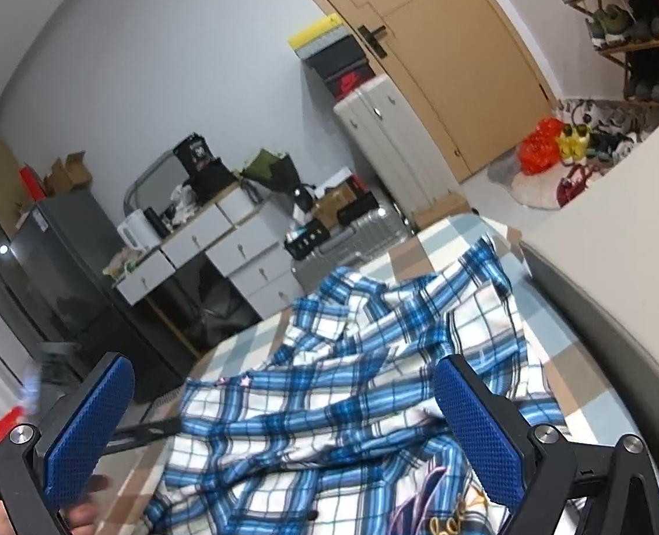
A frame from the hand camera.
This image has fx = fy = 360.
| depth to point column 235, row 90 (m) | 1.72 |
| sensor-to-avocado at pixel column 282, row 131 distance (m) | No avocado in this image |
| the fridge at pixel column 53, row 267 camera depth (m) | 1.64 |
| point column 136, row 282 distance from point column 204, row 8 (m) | 1.57 |
